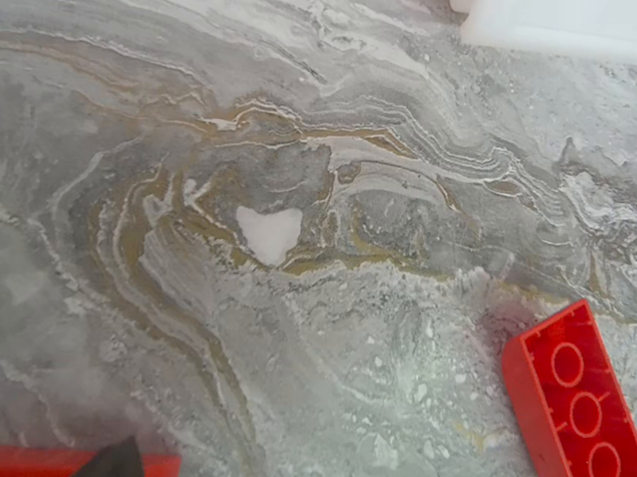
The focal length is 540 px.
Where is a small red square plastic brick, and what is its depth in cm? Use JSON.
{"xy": [557, 368], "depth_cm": 18.8}
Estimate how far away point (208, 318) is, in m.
0.162
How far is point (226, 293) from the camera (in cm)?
16.6
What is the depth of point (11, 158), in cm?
15.2
